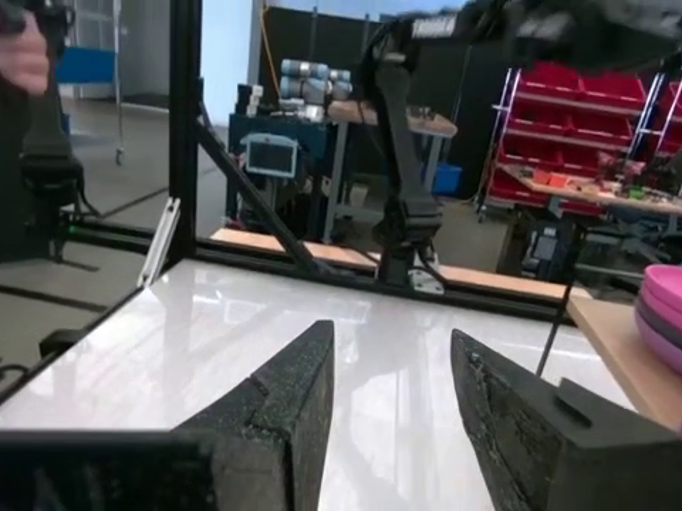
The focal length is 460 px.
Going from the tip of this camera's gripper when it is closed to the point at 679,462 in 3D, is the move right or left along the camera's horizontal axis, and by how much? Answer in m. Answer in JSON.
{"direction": "right", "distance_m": 0.020}

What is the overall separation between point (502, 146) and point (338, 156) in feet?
5.527

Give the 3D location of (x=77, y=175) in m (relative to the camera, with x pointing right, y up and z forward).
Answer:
(-0.443, 0.135, 0.766)

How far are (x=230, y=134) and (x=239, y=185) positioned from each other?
6.881 feet

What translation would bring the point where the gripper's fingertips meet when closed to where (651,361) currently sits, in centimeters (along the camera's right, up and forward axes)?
(23.3, -6.4, 24.7)

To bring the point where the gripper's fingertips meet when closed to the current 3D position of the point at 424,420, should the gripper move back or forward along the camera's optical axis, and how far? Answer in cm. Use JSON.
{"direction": "forward", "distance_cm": 36.2}

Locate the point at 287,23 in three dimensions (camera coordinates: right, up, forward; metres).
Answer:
(-0.451, 1.968, 3.878)

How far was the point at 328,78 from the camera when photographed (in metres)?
2.716

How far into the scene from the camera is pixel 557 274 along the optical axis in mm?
2784

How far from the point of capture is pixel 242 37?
4.237 meters

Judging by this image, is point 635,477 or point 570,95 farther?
point 570,95

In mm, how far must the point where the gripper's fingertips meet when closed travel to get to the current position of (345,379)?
428

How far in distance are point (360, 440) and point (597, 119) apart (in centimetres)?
395.0

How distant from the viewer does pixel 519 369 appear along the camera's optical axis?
78mm

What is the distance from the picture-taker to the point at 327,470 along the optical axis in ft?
1.298

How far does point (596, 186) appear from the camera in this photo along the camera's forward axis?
290.0cm

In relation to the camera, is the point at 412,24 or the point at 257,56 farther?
the point at 257,56

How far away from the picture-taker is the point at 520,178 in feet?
9.503

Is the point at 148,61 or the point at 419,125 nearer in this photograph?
the point at 419,125

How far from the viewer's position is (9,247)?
2381 millimetres

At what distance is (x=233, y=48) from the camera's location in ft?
14.020

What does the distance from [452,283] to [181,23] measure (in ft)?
1.877

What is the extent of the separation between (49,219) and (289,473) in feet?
2.806

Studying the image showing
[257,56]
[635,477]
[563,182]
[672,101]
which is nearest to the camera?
[635,477]

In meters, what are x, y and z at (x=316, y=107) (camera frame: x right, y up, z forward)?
(-0.141, 0.842, 2.605)

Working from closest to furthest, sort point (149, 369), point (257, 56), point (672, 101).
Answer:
point (149, 369) → point (672, 101) → point (257, 56)

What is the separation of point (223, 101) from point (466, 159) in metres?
2.381
